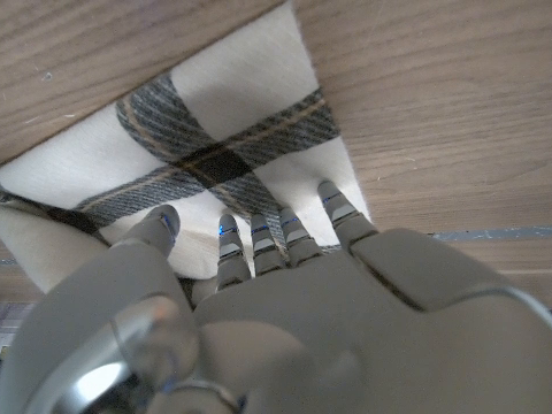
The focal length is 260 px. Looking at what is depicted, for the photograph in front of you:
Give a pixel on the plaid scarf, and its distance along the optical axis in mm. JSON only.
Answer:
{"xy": [188, 173], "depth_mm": 158}

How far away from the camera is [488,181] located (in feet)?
0.652

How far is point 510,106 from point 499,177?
2.48 inches

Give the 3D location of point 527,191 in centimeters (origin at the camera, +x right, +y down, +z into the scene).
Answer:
(17.4, -1.0, 21.0)

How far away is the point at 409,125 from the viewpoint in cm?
15.7

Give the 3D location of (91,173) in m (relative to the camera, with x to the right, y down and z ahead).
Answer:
(-0.124, -0.021, 0.156)

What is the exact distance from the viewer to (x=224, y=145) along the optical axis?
142 millimetres

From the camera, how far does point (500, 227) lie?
251 millimetres

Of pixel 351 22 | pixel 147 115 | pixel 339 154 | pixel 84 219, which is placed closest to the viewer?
pixel 351 22

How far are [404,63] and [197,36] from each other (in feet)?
0.306

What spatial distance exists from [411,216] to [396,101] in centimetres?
12.1

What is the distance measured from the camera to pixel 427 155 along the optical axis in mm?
177

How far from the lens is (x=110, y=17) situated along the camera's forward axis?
0.100 meters

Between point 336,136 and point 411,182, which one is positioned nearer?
point 336,136

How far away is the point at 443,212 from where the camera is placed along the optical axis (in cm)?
23.2

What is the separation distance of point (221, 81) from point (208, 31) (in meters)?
0.019

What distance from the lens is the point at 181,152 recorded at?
0.144m

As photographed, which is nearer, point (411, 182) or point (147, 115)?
point (147, 115)
